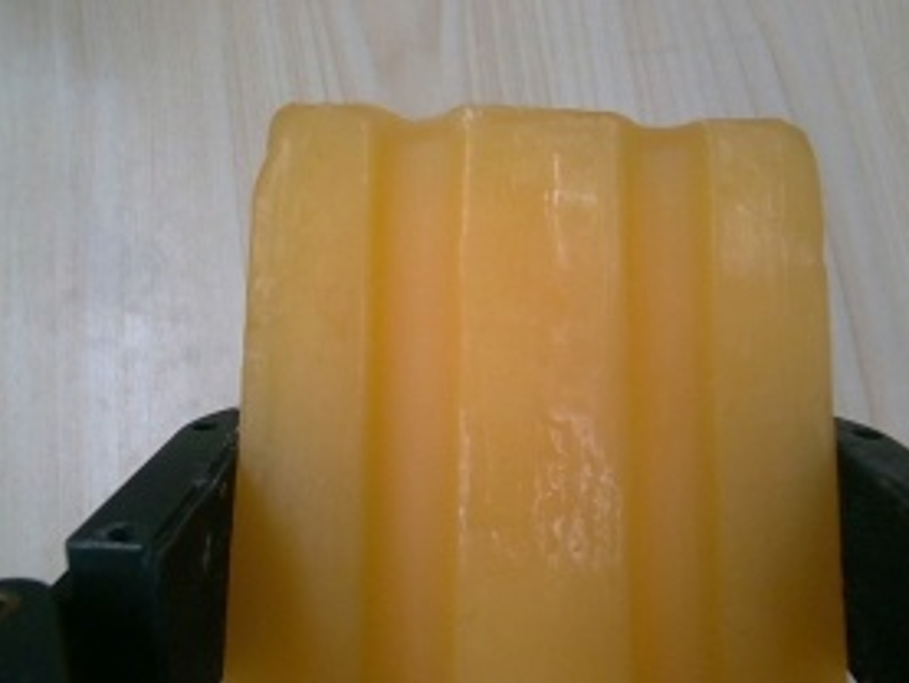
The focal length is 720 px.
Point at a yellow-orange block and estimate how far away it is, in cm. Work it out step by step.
Location: (536, 612)
Edge pixels: (244, 446), (831, 446)
Size in the image = 831 − 244 = 587 px
Actual size ≈ 6.7 cm
Depth = focal length × actual size / size in the image = 720 × 6.7 / 587 = 8.2 cm
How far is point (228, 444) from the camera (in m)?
0.09
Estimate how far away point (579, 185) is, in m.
0.08
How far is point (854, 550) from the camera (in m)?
0.08
